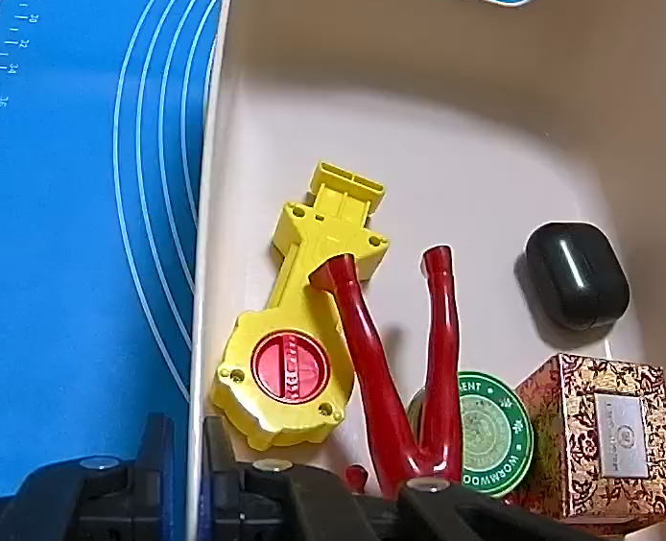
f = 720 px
What's the depth of the black earbud case near <575, 277> in this frame in mm?
Answer: 288 mm, roughly.
How far into the scene is the blue mat near <67, 172>, counting from the camera in mm?
Answer: 278 mm from the camera.
So how far is the black earbud case near <575, 277> from the patterned red box near <602, 435> in mm?
Answer: Roughly 76 mm in a straight line.
From where this photo was taken, how far away is the green round tin near <496, 433> in mm?
Answer: That's 245 mm.
At what distance from the camera does the patterned red box near <602, 435> appear in mm?
Answer: The depth is 234 mm.
Let me check the distance from the green round tin near <496, 433> to the blue mat near <67, 172>. Report lengths in mm.
Answer: Roughly 196 mm in a straight line.
how far is the beige bin near <664, 37> from the surface at <602, 214> in real life
Report lengths in mm.
Answer: ~90 mm
Of the surface at <11, 376> and the beige bin near <664, 37>, which has the smaller depth?
Answer: It's the surface at <11, 376>.
